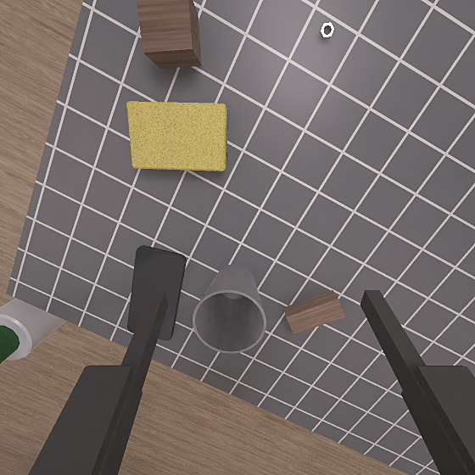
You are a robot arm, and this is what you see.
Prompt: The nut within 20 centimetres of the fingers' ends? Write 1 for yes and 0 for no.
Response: 0

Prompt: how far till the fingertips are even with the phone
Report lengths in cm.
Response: Approximately 19.0 centimetres

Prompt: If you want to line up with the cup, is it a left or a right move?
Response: Left

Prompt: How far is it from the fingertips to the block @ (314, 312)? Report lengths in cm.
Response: Approximately 26.0 centimetres

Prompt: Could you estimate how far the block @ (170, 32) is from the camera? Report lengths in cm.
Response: Approximately 25.6 centimetres

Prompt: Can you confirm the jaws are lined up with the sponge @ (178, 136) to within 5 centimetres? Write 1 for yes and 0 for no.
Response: 0

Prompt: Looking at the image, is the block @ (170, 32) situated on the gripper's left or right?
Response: Left

